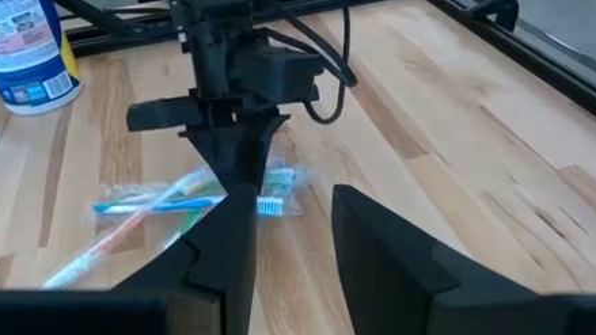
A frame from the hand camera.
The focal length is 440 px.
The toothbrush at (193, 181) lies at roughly 41 centimeters from the camera.
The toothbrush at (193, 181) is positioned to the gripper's left.
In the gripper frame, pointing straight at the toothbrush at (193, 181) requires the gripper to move down.
